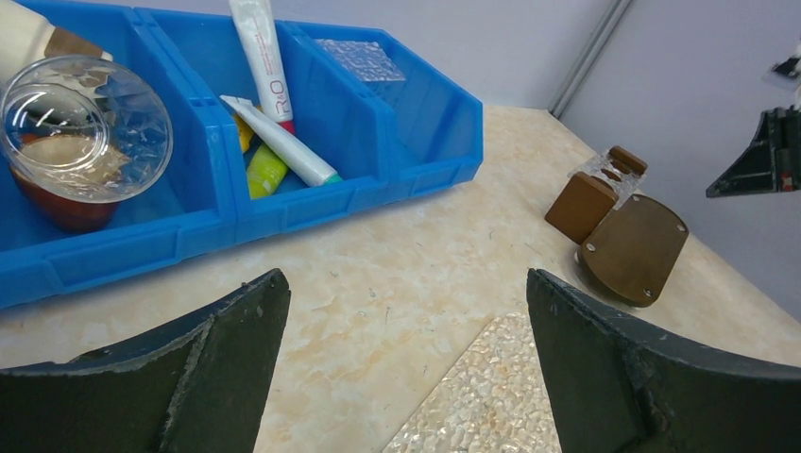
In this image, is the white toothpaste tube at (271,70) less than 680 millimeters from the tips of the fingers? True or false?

true

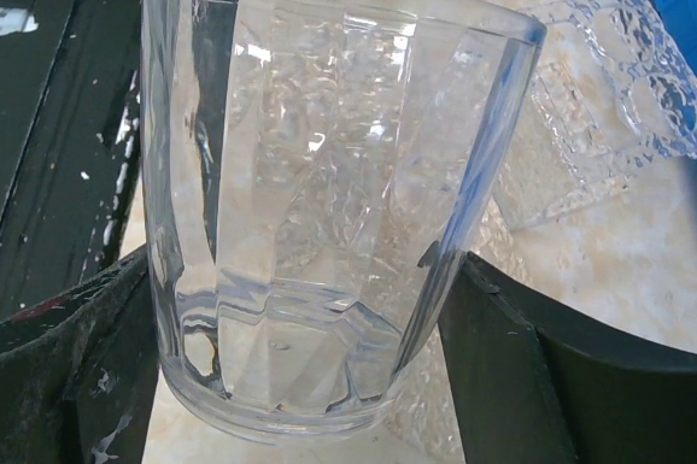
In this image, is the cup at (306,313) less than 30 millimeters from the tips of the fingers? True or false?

false

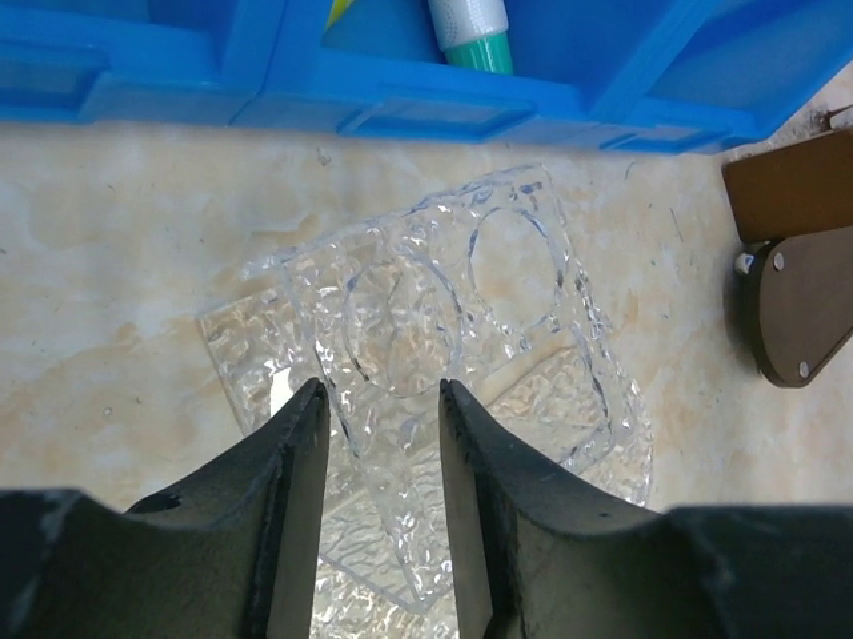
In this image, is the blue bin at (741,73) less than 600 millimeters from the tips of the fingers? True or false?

true

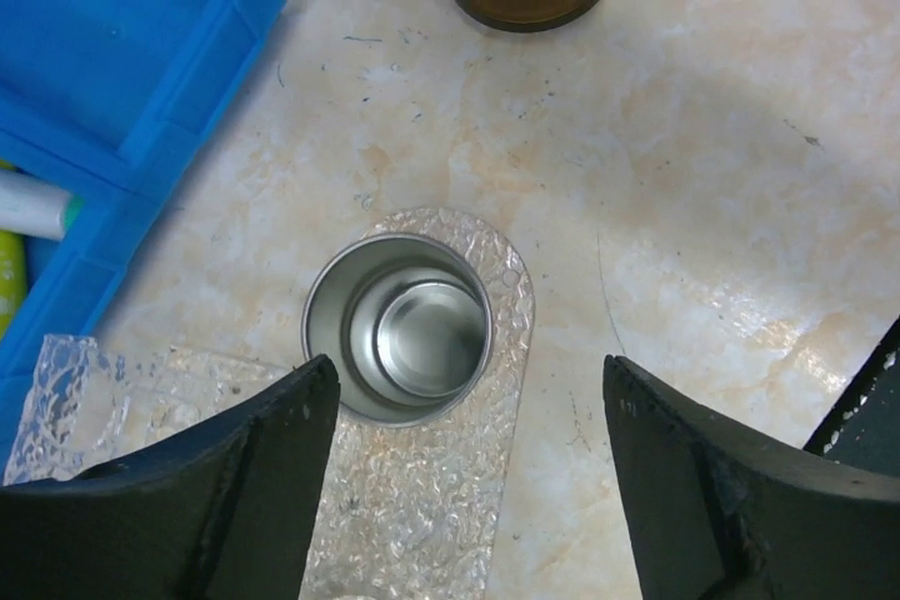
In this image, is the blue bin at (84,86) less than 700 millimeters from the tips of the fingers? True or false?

true

